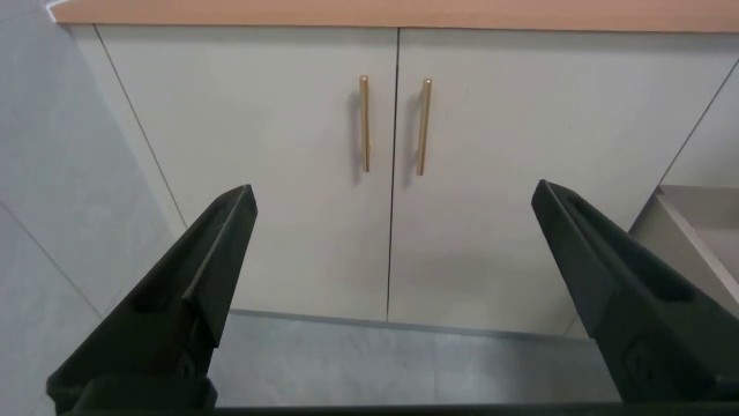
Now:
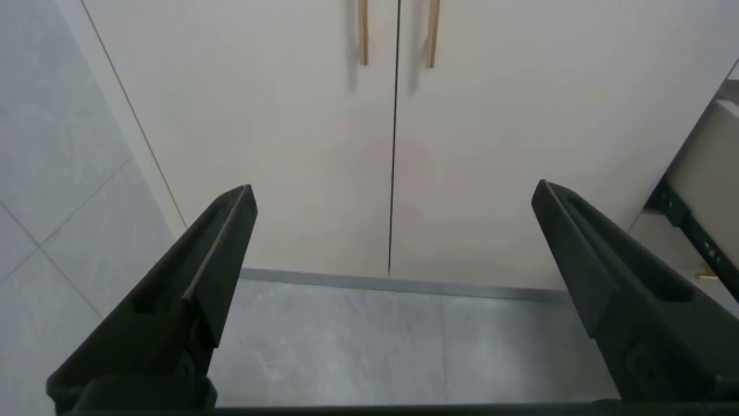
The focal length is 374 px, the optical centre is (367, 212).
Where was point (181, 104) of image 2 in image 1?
[211, 189]
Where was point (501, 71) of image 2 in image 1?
[479, 173]
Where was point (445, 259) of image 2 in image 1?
[435, 307]
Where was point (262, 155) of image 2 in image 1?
[278, 227]
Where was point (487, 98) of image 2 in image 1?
[468, 192]
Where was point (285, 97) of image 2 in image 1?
[299, 186]
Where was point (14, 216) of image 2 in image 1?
[80, 295]
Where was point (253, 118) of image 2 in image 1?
[271, 200]
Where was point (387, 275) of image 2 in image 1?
[385, 318]
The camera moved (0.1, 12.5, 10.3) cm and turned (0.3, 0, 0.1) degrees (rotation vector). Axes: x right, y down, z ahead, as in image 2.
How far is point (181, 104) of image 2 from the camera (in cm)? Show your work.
In image 1: (211, 189)
Lens distortion: small
With the camera's turn undone = (211, 189) rotated by (-0.3, 0, -0.1) degrees = (211, 191)
Disparity in y = 191 - 104 = 87 px
Pixels from centre = 191 - 212 = -21 px
Depth = (focal length * move down - pixels from centre * move ahead) / disparity = (374 * 12.5 - (-21) * 10.3) / 87 = (4675 - (-216.3)) / 87 = 4891.3 / 87 = 56.2 cm
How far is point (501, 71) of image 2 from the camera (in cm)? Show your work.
In image 1: (479, 173)
Lens distortion: small
With the camera's turn undone = (479, 173) rotated by (-0.3, 0, -0.1) degrees = (479, 175)
Disparity in y = 175 - 71 = 104 px
Pixels from centre = 175 - 212 = -37 px
Depth = (focal length * move down - pixels from centre * move ahead) / disparity = (374 * 12.5 - (-37) * 10.3) / 104 = (4675 - (-381.1)) / 104 = 5056.1 / 104 = 48.6 cm
